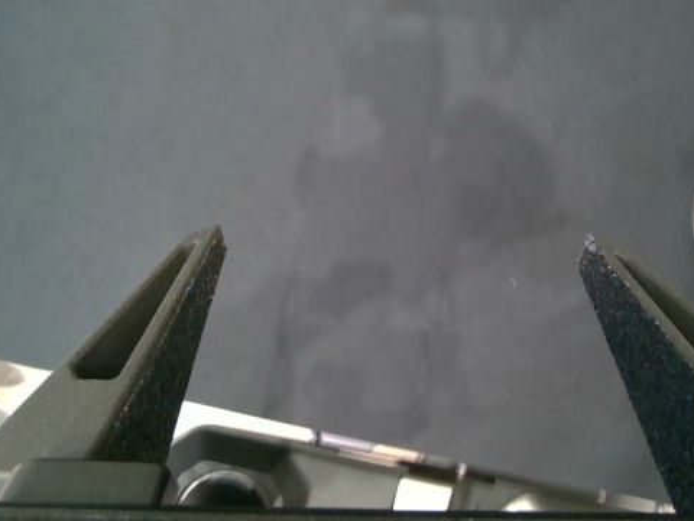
Give me the depth of the point at 13,269. Use centimetres.
35.9 centimetres
What's the camera's distance to the point at 16,115 in centimetres?
30.9 centimetres
The point at 365,350 and the point at 275,119: which one is nearer to the camera?
The point at 275,119
In the actual world, the point at 365,350 is how far from the point at 16,115 in centimetres?
28.2 centimetres
Relative to the camera, is the point at 605,481 farther off than the point at 114,132?
Yes
How far is the point at 114,197 from where the picture was taken in centimetres?
32.4 centimetres
